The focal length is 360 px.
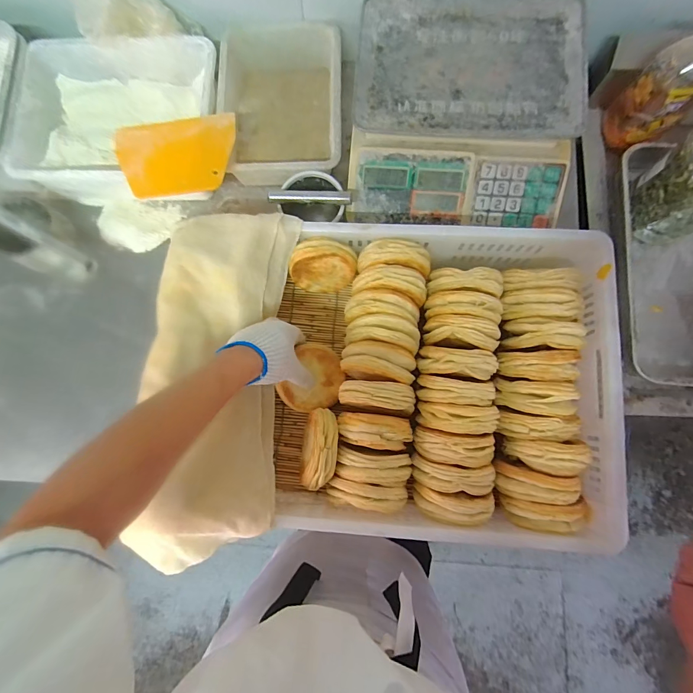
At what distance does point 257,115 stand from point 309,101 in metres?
0.10

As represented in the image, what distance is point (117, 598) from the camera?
0.24 meters

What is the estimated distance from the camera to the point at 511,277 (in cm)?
54.3

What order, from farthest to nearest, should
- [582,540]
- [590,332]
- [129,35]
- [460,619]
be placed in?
[460,619]
[129,35]
[590,332]
[582,540]

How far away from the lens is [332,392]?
0.56 meters

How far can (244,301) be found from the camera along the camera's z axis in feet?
1.70

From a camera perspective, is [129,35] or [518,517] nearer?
[518,517]

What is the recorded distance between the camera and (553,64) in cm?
59.0

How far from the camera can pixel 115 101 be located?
71.4cm

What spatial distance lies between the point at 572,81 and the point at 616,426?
0.52 meters

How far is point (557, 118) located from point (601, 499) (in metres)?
0.55

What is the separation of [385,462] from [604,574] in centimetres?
144.0

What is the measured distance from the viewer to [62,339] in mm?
650

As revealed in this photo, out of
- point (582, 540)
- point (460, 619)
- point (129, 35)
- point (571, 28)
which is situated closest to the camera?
point (582, 540)

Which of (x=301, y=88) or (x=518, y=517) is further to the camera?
(x=301, y=88)

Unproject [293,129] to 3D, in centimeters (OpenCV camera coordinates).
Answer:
(-10.1, -40.5, 68.8)

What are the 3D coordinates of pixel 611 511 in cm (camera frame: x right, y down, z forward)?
(33.9, 21.4, 47.3)

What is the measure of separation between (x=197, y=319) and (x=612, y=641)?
183.0 cm

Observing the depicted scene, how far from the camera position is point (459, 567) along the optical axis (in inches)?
52.68

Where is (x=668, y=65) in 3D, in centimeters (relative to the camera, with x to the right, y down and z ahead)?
(49.1, -42.8, 58.9)

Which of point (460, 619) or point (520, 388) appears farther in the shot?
point (460, 619)

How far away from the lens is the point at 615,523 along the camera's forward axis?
1.527 ft

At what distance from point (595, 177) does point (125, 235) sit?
88.1 centimetres
